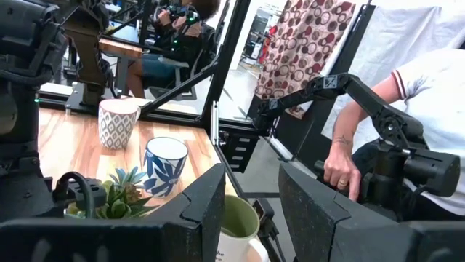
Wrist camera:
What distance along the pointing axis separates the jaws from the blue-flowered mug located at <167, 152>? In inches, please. The blue-flowered mug located at <167, 152>: 13 in.
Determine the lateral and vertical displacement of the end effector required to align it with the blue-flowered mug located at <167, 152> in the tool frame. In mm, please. Aligning the claw with the blue-flowered mug located at <167, 152> in gripper coordinates takes 144 mm to the left and 140 mm down.
